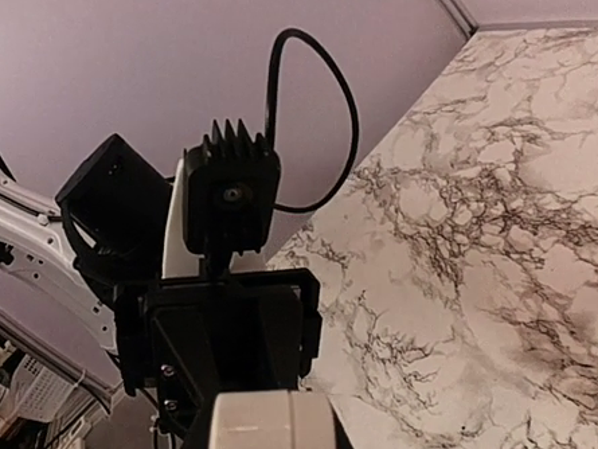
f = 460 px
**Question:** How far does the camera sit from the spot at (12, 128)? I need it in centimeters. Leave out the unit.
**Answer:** 64

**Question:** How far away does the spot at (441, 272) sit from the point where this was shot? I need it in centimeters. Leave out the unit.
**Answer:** 48

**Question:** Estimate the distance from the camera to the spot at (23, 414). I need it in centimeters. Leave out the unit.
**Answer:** 92

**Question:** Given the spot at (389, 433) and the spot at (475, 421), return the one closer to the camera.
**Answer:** spot at (475, 421)

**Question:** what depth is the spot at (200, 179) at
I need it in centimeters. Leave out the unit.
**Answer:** 17

